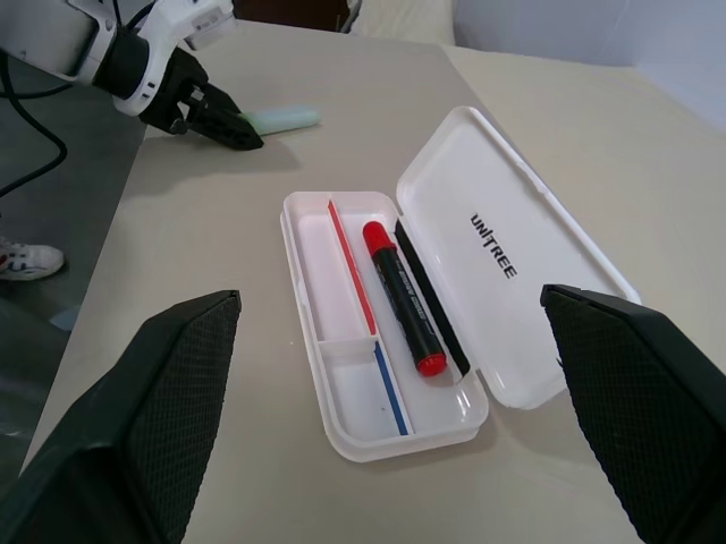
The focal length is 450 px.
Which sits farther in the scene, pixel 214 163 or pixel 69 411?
pixel 214 163

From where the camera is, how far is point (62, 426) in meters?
0.06

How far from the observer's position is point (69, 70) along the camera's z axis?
0.976 ft

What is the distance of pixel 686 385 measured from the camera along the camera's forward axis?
6.1cm

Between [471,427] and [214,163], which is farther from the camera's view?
[214,163]

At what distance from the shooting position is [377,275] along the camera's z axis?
309 millimetres

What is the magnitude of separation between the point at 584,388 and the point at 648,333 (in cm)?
1.9

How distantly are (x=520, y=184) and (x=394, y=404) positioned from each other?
0.472 feet

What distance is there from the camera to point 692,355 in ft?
0.22

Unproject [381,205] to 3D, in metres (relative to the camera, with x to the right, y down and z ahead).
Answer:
(0.019, -0.051, 0.346)

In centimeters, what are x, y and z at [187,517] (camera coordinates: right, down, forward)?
(-2.7, 4.0, 7.1)

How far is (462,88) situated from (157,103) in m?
0.38

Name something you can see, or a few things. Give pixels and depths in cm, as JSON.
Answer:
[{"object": "tray", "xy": [342, 425], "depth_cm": 23.1}]

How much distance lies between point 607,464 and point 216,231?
0.28 metres

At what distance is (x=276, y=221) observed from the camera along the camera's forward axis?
331mm

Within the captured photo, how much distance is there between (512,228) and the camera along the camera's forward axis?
0.26 metres

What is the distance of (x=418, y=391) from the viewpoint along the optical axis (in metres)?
0.25

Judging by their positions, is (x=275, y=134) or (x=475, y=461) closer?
(x=475, y=461)
